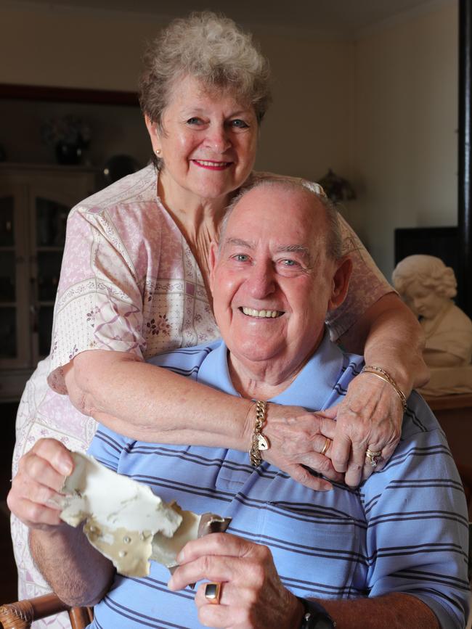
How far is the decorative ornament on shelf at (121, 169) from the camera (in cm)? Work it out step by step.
Endpoints: (103, 176), (136, 160)
Real size ≈ 31.7 cm
Apparent size = √((136 − 103)² + (176 − 160)²) = 37 px
Focal length ≈ 750 px
Depth = focal length × real size / apparent size = 750 × 31.7 / 37 = 642.6 cm
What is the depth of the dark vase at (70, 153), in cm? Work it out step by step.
Endpoints: (55, 153), (82, 153)
Real size ≈ 25.4 cm
Apparent size = 82 − 55 = 27 px
Depth = focal length × real size / apparent size = 750 × 25.4 / 27 = 705.6 cm
